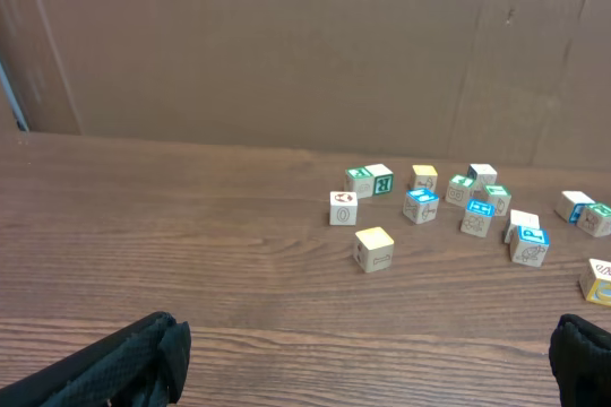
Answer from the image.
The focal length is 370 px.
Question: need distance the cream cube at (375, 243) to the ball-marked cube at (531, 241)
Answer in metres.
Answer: 0.163 m.

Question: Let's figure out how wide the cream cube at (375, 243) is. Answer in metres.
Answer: 0.039 m.

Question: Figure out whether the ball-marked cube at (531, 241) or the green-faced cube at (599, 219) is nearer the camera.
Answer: The ball-marked cube.

